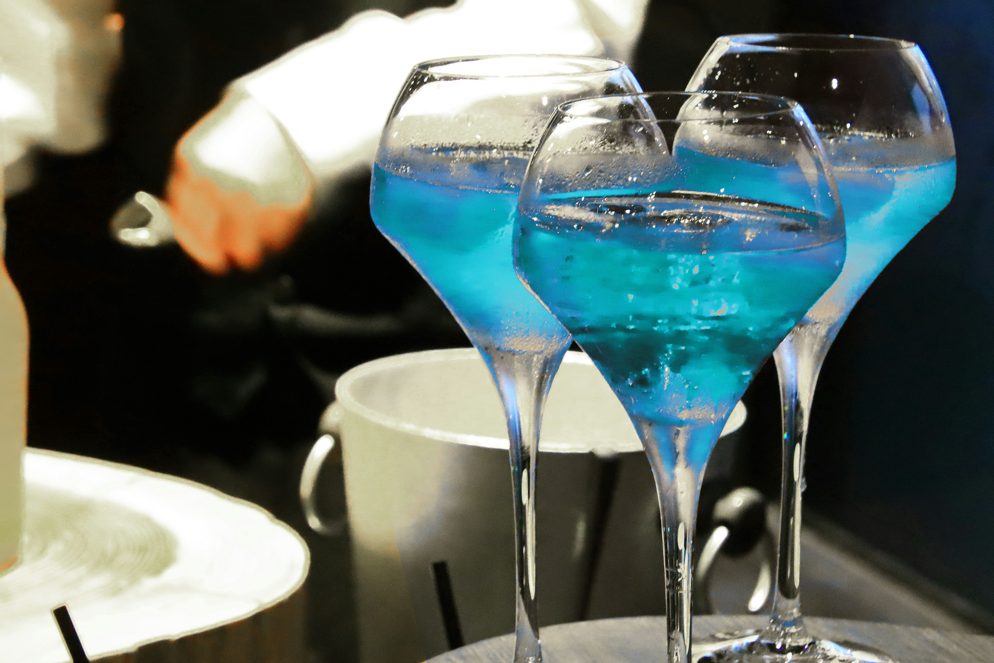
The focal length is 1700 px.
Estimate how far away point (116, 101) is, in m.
0.905
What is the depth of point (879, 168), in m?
0.574
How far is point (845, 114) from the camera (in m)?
0.579
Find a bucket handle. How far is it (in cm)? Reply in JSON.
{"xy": [315, 472], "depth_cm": 82.7}
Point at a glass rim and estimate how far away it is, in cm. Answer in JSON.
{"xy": [772, 111], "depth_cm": 48.0}
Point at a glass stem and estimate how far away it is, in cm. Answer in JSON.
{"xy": [794, 429], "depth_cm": 61.2}
